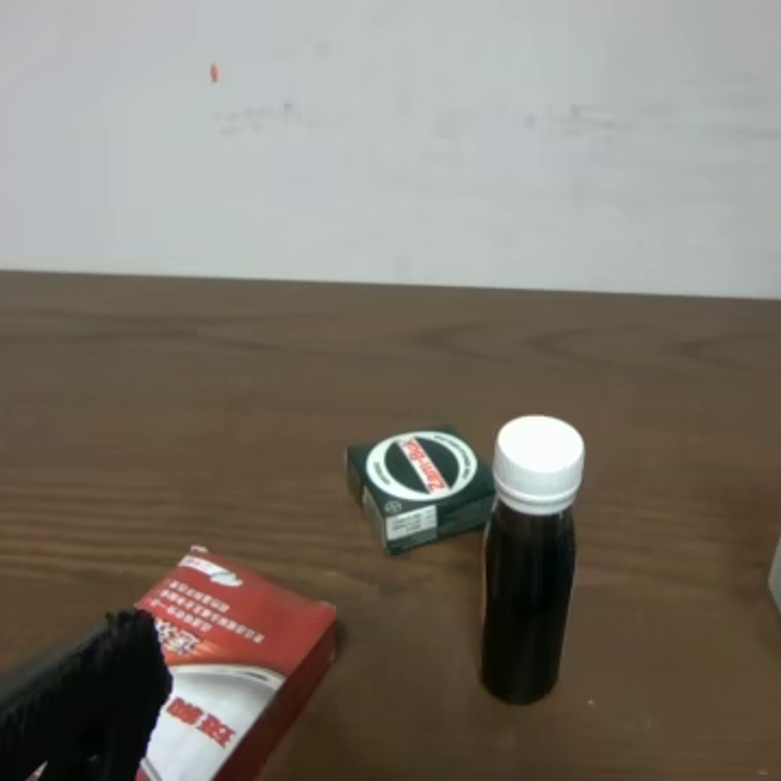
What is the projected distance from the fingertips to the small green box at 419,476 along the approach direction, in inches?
8.9 in.
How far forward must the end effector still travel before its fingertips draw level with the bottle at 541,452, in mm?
126 mm.
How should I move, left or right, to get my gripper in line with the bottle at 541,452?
Right.
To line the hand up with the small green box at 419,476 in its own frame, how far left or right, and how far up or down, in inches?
Left 1.2 in; down 4.7 in.
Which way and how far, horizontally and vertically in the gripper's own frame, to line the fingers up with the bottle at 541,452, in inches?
Right 0.8 in; down 1.8 in.
